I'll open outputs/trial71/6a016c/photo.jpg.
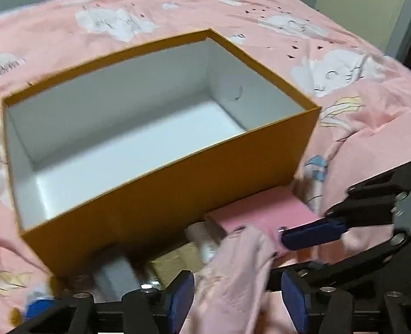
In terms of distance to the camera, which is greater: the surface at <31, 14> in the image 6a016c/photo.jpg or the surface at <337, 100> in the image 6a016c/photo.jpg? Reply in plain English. Of the surface at <31, 14> in the image 6a016c/photo.jpg and the surface at <337, 100> in the image 6a016c/photo.jpg, the one with the larger depth is the surface at <31, 14> in the image 6a016c/photo.jpg.
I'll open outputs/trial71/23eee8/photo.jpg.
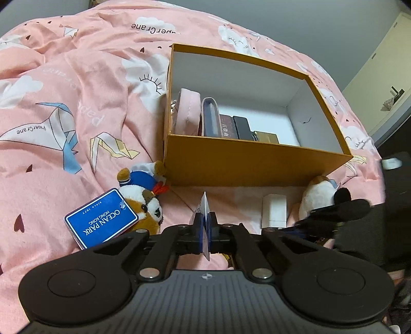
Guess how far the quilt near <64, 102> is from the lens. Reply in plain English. Relative to the camera, the quilt near <64, 102> sits at a depth of 188 mm.
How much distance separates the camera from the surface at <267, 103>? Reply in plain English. The depth at the surface at <267, 103> is 406 mm.
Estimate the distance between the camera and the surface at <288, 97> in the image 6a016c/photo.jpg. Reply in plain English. Relative to the camera, the surface at <288, 97> in the image 6a016c/photo.jpg sits at a depth of 303 mm.
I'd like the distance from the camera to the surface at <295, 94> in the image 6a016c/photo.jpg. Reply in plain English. The depth at the surface at <295, 94> in the image 6a016c/photo.jpg is 293 mm.
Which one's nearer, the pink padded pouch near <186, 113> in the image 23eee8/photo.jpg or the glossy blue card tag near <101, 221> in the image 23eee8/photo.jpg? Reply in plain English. Comparing the pink padded pouch near <186, 113> in the image 23eee8/photo.jpg with the glossy blue card tag near <101, 221> in the image 23eee8/photo.jpg, the nearer to the camera is the glossy blue card tag.
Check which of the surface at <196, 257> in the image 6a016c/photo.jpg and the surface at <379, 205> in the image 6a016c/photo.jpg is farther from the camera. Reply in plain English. Out of the surface at <196, 257> in the image 6a016c/photo.jpg and the surface at <379, 205> in the image 6a016c/photo.jpg, the one further from the camera is the surface at <196, 257> in the image 6a016c/photo.jpg.
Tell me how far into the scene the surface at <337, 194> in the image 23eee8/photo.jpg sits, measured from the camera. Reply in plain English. Judging by eye, the surface at <337, 194> in the image 23eee8/photo.jpg is 218 mm from the camera.
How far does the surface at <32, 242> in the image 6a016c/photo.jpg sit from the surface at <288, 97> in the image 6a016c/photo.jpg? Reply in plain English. Measured point to point, the surface at <288, 97> in the image 6a016c/photo.jpg and the surface at <32, 242> in the image 6a016c/photo.jpg are 271 mm apart.
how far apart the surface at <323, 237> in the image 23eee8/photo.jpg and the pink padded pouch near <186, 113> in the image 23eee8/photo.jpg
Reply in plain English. Straight-line distance, the surface at <323, 237> in the image 23eee8/photo.jpg to the pink padded pouch near <186, 113> in the image 23eee8/photo.jpg: 206 mm.
